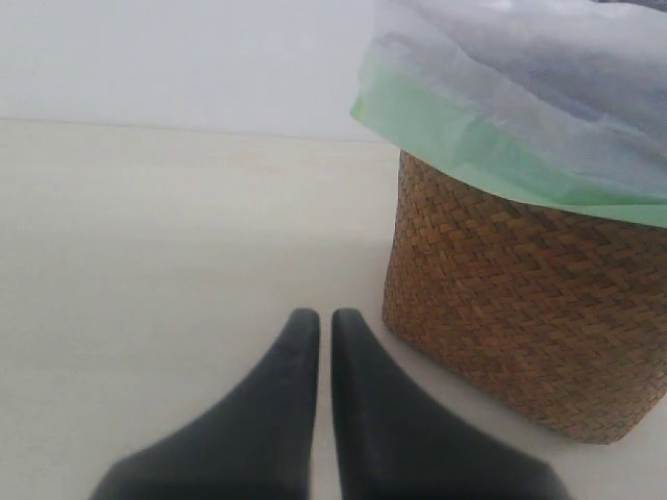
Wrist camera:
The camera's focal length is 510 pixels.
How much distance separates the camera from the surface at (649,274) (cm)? 23.2 cm
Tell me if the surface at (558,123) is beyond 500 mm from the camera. No
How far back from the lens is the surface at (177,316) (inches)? 15.1 in
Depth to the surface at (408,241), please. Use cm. 32.8 cm
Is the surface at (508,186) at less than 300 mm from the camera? Yes
